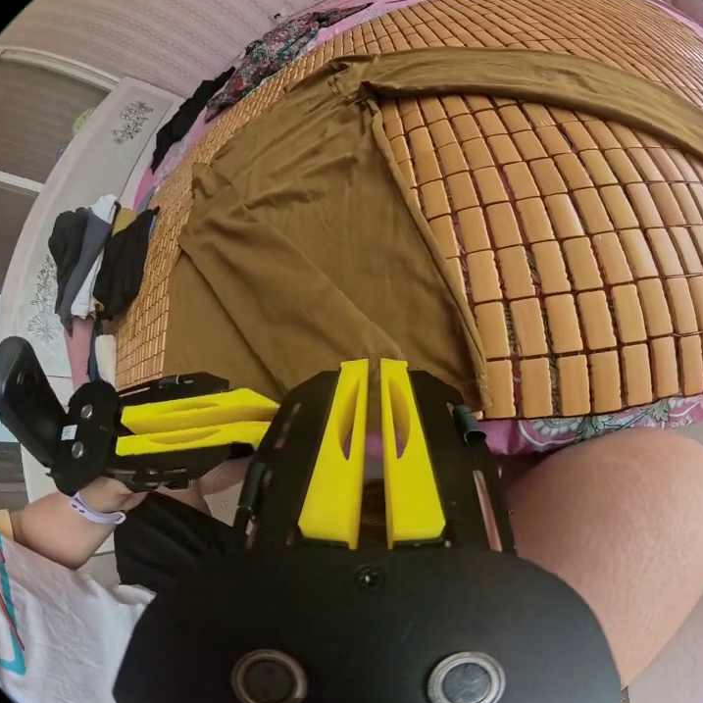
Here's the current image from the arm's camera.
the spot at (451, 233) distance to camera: 214 millimetres
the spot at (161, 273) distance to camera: 585 millimetres
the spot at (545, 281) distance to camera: 169 millimetres
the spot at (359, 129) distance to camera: 294 millimetres
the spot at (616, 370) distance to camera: 135 millimetres
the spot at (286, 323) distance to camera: 288 millimetres
